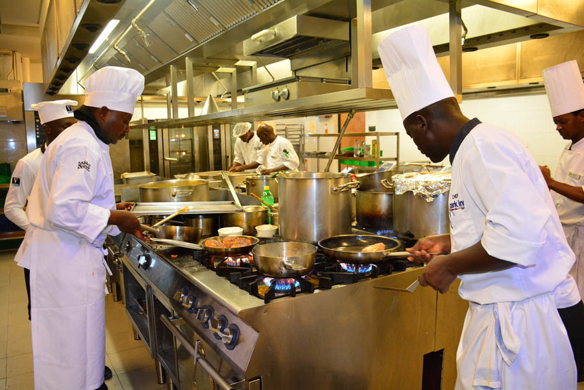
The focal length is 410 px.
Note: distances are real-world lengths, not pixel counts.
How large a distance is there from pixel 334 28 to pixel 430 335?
5.75 feet

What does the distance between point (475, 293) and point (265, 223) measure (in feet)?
5.10

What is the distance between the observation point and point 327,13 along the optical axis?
2336mm

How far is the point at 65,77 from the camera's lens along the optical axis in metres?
4.78

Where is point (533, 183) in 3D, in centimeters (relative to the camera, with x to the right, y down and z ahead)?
(68, -3, 115)

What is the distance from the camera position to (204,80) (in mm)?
6375

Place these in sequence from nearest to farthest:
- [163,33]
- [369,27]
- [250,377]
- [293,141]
[250,377], [369,27], [163,33], [293,141]

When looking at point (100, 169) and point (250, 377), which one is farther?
point (100, 169)

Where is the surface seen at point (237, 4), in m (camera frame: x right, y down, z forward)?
(-0.36, -1.24, 2.66)

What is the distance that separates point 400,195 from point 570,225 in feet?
4.97

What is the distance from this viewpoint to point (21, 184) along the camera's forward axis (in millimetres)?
3189

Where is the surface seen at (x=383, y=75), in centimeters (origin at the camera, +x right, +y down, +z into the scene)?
(120, -158, 538)

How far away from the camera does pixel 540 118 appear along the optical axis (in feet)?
15.0

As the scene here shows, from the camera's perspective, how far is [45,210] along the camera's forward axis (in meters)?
2.06

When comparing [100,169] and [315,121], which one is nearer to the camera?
[100,169]

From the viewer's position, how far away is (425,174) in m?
2.05

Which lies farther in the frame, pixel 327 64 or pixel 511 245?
pixel 327 64

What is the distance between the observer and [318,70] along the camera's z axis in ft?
9.39

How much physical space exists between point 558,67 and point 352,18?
4.66 feet

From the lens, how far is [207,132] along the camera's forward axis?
668 centimetres

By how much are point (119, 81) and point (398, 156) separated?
463cm

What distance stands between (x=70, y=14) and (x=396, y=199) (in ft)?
8.37

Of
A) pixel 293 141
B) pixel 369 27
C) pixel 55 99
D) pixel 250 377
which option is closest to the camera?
pixel 250 377
